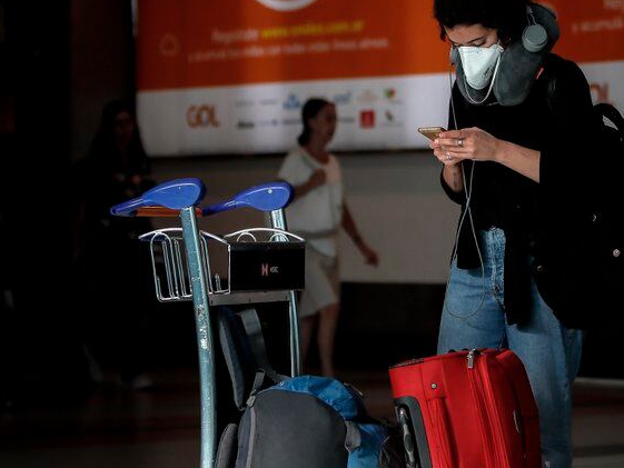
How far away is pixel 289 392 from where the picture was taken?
729 cm

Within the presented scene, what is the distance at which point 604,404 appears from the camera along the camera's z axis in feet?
56.9

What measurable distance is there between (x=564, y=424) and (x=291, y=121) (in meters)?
14.8

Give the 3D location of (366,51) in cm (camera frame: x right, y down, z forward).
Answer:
(39, -132, 2196)

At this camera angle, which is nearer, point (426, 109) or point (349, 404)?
point (349, 404)

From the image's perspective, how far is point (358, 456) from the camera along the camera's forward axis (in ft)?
23.9

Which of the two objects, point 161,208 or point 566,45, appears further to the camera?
point 566,45

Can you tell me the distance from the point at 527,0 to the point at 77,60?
635 inches

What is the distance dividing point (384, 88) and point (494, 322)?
13.7 m

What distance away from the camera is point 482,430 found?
23.9 feet

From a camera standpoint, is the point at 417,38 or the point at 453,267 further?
the point at 417,38

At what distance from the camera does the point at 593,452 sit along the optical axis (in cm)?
1338

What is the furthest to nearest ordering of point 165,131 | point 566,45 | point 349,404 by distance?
point 165,131 > point 566,45 > point 349,404

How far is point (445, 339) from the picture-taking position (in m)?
8.13

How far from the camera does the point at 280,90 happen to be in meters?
22.8

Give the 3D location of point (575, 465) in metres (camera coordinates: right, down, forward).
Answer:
(1.10, 0.97, 12.64)

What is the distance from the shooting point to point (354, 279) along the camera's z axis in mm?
22281

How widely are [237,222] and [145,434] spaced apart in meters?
8.63

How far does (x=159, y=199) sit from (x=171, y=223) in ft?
56.9

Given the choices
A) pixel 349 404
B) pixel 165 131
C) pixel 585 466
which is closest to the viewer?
pixel 349 404

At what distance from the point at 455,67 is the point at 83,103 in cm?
1615

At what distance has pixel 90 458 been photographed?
13229mm

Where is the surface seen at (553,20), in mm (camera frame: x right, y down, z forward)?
(625, -553, 7848)
